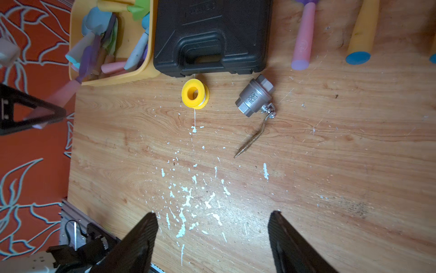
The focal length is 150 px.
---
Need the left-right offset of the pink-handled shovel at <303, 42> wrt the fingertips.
13.6 centimetres right
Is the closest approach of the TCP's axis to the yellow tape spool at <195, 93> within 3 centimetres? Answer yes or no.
No
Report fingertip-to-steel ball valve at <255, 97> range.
Roughly 20.5 centimetres
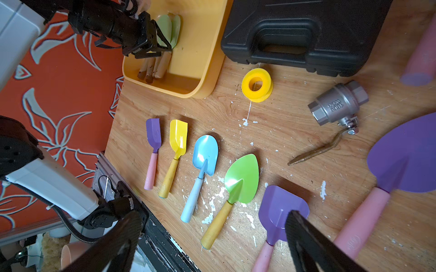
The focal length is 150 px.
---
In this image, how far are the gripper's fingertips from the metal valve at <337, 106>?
Roughly 23.1 centimetres
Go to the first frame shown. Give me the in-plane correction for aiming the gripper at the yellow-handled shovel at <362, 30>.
19.9 centimetres right, 11.1 centimetres up
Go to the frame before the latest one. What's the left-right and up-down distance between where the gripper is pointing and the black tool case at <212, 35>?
0.4 centimetres left, 11.1 centimetres up
